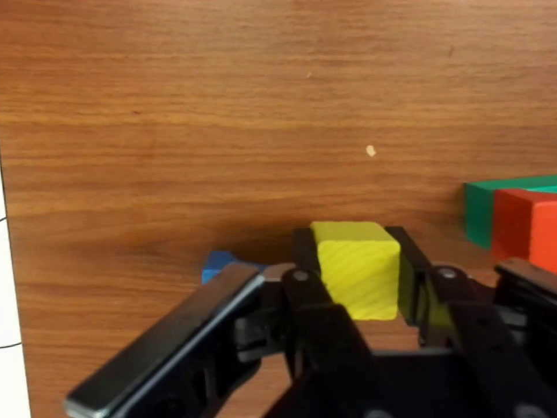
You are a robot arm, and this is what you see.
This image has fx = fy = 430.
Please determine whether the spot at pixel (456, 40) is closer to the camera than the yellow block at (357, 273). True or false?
false
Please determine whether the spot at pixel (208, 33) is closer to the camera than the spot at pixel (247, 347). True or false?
false
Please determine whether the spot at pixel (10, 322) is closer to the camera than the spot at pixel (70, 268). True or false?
false
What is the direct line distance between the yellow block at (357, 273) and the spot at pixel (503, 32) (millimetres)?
approx. 141mm
